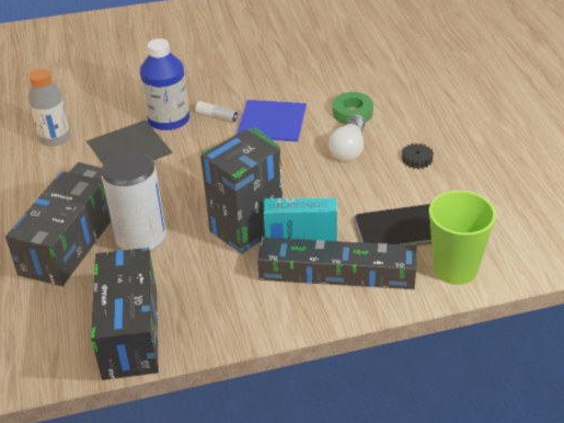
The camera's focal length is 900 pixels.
Tell me the distance between the spot at pixel x=479, y=397 and the can near x=134, y=201.
3.2 feet
How far apart, point to point, are the spot at pixel x=534, y=403 and the box near x=59, y=228?
3.6 feet
the tile near x=129, y=140 further from lens than the spot at pixel x=146, y=189
yes
Depth estimate for the bulb near x=348, y=139, please.
4.1 feet
depth of the box near x=59, y=228
3.6 feet
Does the spot at pixel x=479, y=397 or the can near x=134, y=201 sit farther from the camera?
the spot at pixel x=479, y=397
